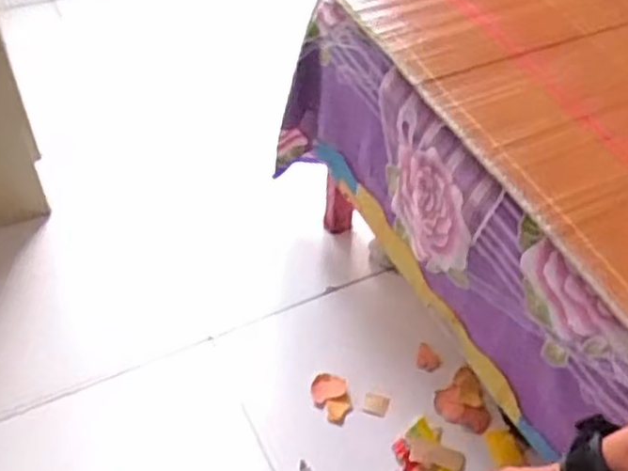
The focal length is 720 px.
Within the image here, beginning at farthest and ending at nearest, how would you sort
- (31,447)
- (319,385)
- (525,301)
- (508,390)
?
(319,385) → (31,447) → (508,390) → (525,301)

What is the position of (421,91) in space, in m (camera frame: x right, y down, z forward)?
(0.145, -0.194, 0.958)

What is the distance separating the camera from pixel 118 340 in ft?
5.337

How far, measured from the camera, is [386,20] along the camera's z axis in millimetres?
1036

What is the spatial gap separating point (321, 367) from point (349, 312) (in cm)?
12.6

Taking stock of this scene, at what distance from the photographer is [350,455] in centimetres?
122.8

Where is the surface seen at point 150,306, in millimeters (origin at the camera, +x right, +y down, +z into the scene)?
(-363, 159, 1618)

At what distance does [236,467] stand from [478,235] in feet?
1.888

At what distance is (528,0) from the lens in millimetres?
1124

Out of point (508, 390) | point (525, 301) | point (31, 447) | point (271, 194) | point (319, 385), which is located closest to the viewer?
point (525, 301)

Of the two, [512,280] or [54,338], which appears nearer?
[512,280]

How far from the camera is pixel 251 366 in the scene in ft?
4.194

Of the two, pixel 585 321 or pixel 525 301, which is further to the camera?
pixel 525 301

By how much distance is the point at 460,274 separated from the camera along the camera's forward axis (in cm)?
100.0

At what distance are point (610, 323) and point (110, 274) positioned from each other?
112.4cm

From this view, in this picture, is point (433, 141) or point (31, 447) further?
point (31, 447)

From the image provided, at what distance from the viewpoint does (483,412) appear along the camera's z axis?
1263 mm

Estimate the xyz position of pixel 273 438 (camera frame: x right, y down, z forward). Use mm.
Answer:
(-68, 343, 1221)

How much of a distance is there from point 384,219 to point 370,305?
264mm

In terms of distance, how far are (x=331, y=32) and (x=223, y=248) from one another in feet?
2.088

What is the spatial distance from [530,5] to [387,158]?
339 mm

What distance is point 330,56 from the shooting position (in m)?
1.136

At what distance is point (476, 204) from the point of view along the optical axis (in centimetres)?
91.1
